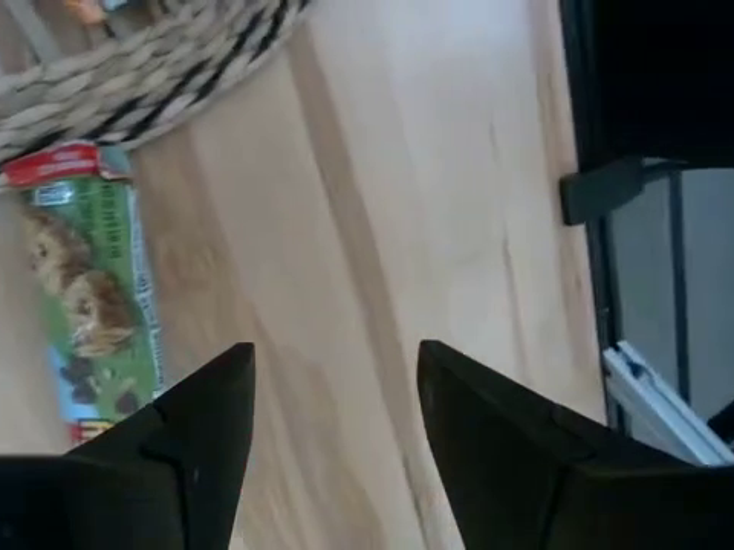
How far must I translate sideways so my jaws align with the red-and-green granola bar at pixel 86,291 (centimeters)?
left 7.2

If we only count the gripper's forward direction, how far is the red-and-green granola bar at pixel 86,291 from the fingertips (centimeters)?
4.0

